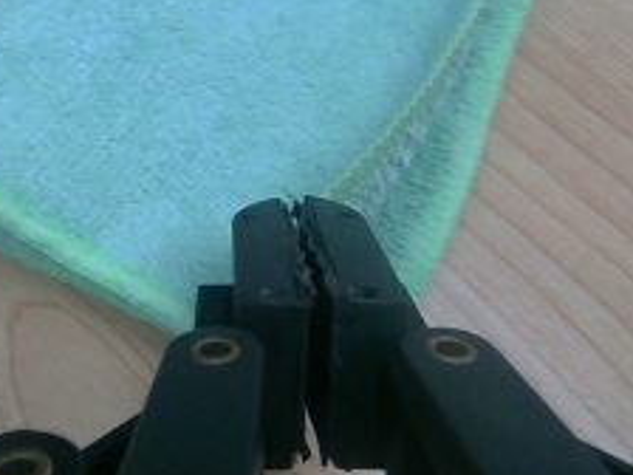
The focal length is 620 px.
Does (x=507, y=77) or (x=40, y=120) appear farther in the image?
(x=507, y=77)

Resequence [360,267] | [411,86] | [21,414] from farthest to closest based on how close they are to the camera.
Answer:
[411,86] → [21,414] → [360,267]

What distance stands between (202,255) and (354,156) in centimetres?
4.1

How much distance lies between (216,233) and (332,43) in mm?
63

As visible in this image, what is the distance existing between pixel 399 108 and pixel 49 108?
7.8 cm

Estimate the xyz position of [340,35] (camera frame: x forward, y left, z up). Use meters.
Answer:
(0.154, -0.006, 0.051)

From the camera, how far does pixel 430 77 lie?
14.7 cm

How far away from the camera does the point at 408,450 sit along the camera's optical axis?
2.86 inches

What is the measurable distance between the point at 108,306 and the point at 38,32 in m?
0.070

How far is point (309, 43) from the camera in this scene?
0.152 meters

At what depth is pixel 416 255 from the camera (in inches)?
5.02

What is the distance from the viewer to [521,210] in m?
0.145

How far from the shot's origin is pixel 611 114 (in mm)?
157

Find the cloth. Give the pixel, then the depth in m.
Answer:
[235,57], 0.146 m

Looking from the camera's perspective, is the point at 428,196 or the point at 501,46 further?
the point at 501,46

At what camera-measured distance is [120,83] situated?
0.442ft

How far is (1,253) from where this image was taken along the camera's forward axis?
0.411 feet

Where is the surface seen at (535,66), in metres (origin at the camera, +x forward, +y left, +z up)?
(0.161, -0.054, 0.043)
